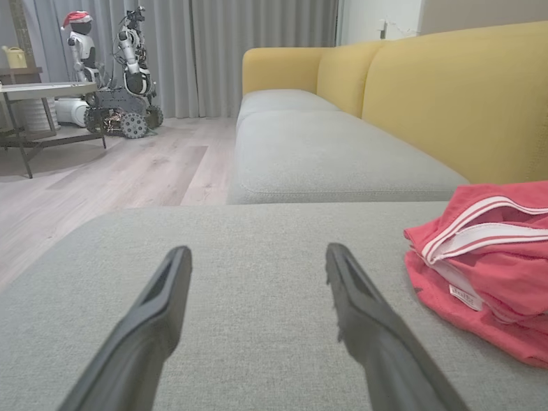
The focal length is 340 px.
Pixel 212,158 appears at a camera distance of 2218 mm.
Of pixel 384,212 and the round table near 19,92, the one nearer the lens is pixel 384,212.
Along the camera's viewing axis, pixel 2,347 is 276 mm out.
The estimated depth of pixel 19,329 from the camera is 295 mm.
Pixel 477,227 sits 314 mm from the camera.
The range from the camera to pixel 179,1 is 3381 mm.
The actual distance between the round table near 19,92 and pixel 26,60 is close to 1383 mm.
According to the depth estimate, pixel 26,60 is 2723 mm from the camera.
